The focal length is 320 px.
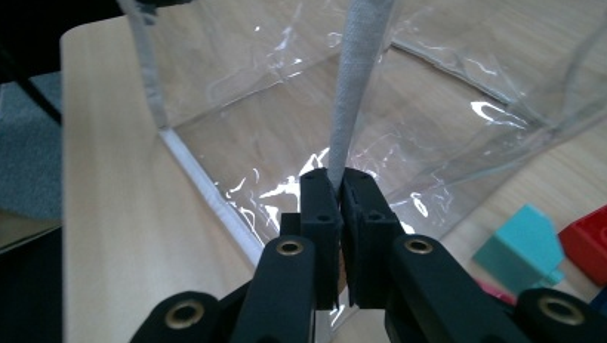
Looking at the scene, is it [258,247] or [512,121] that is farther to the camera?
[512,121]

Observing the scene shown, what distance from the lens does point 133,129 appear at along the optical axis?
269 mm

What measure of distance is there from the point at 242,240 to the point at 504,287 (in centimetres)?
15.1

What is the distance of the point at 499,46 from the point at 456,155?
169mm

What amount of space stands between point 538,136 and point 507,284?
0.136m

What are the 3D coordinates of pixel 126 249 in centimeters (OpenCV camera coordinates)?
(-11.0, 4.8, 20.0)

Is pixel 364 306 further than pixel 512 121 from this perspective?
No

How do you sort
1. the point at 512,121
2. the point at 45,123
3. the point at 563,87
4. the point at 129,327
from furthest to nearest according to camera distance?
the point at 45,123 → the point at 563,87 → the point at 512,121 → the point at 129,327

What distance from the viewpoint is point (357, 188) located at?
93 millimetres

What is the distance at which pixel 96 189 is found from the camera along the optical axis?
9.07 inches

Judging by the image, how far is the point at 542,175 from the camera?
22.2 cm

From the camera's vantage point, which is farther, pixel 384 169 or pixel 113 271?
pixel 384 169

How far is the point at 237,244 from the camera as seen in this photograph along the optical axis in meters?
0.199

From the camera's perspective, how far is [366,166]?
0.234 metres

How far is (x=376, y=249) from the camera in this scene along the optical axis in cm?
7.6

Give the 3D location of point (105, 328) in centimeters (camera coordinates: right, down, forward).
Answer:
(-10.6, 8.4, 17.1)

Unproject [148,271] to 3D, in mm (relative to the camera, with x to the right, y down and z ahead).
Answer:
(-92, 59, 190)

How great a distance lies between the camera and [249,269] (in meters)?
0.189

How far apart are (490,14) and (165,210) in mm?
402

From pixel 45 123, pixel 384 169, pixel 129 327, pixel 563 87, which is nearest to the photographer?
pixel 129 327

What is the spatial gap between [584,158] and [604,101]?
0.266 ft

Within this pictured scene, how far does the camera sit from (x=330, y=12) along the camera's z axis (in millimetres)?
383

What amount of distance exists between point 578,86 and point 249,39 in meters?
0.318
